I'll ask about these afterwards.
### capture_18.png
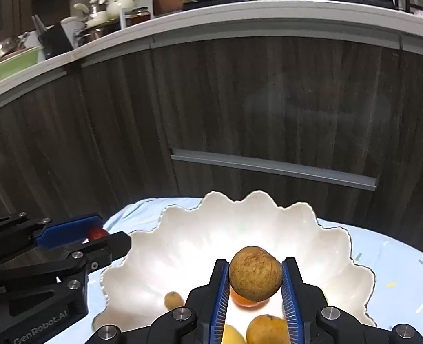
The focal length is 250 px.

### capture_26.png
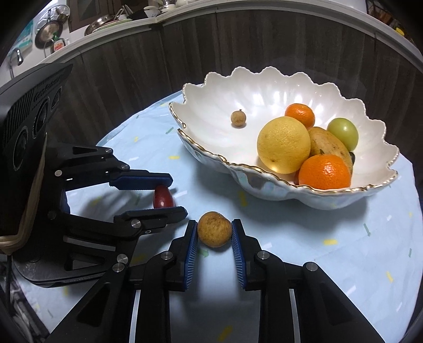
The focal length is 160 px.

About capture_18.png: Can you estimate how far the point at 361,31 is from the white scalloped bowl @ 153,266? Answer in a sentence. The white scalloped bowl @ 153,266 and the point at 361,31 are 53 cm apart.
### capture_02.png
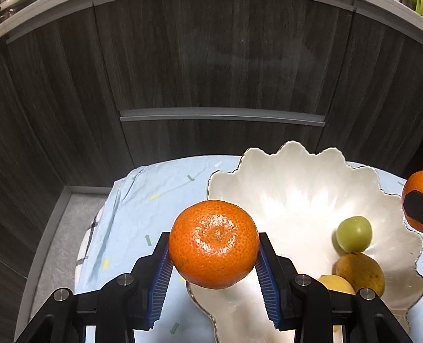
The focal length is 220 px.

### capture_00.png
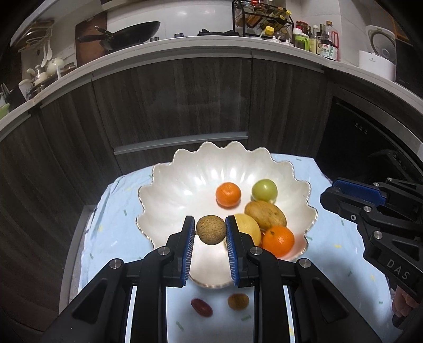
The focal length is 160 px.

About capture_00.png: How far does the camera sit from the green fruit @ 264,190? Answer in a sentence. The distance between the lens and the green fruit @ 264,190 is 27 cm.
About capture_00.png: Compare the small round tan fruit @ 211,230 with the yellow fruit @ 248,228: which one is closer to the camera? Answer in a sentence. Between the small round tan fruit @ 211,230 and the yellow fruit @ 248,228, the one more in the foreground is the small round tan fruit.
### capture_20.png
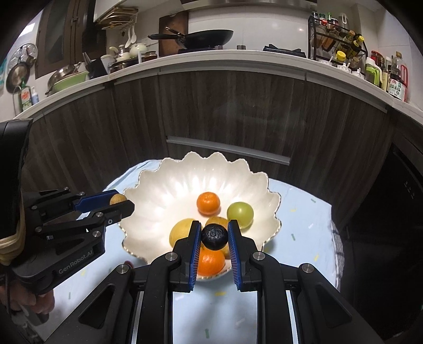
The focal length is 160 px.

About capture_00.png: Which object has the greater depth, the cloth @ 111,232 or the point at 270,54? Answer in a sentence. Of the two, the cloth @ 111,232 and the point at 270,54, the farther is the point at 270,54.
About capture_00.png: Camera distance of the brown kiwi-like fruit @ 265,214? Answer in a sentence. The camera sees the brown kiwi-like fruit @ 265,214 at a depth of 24 cm.
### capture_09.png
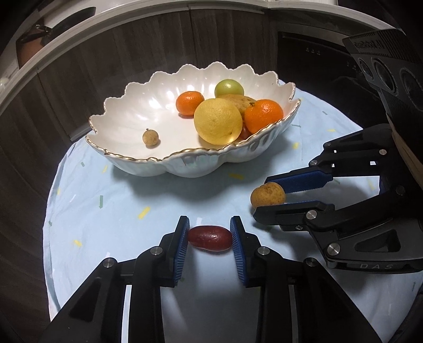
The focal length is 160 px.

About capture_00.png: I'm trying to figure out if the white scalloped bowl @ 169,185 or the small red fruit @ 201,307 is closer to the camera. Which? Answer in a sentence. When the white scalloped bowl @ 169,185 and the small red fruit @ 201,307 are compared by distance to the camera, the closer is the small red fruit.
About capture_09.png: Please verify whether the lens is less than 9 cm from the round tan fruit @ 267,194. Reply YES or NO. NO.
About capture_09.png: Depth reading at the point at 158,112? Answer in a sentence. The camera sees the point at 158,112 at a depth of 27 cm.
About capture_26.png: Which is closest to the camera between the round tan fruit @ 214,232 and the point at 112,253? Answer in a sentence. The nearer to the camera, of the round tan fruit @ 214,232 and the point at 112,253, is the point at 112,253.
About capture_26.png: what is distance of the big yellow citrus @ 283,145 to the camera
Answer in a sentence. The depth at the big yellow citrus @ 283,145 is 13 cm.
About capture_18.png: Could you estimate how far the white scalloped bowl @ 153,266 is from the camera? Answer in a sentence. The distance between the lens and the white scalloped bowl @ 153,266 is 29 cm.
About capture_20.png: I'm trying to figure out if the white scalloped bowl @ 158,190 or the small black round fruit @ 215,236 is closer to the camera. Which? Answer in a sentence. Weighing the white scalloped bowl @ 158,190 against the small black round fruit @ 215,236 for camera distance, the nearer is the small black round fruit.
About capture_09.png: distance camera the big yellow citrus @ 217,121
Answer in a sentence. In camera coordinates, the big yellow citrus @ 217,121 has a depth of 16 cm.
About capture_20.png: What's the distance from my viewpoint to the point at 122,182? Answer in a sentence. The depth of the point at 122,182 is 40 cm.
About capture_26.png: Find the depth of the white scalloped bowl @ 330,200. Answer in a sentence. Relative to the camera, the white scalloped bowl @ 330,200 sits at a depth of 8 cm.
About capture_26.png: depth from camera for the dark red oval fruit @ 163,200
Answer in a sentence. Along the camera's viewing axis, the dark red oval fruit @ 163,200 is 14 cm out.
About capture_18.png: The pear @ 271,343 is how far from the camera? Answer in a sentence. The pear @ 271,343 has a depth from the camera of 18 cm.
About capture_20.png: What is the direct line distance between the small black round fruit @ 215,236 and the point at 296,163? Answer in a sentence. A straight line from the small black round fruit @ 215,236 to the point at 296,163 would be 60 cm long.
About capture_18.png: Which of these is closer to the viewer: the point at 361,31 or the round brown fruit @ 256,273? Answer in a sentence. Of the point at 361,31 and the round brown fruit @ 256,273, the one in front from the camera's view is the round brown fruit @ 256,273.
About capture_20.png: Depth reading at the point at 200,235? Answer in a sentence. The depth of the point at 200,235 is 11 cm.
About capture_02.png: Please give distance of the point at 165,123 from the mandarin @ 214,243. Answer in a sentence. The actual distance between the point at 165,123 and the mandarin @ 214,243 is close to 56 cm.
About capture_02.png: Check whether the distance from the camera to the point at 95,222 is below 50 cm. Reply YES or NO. YES.
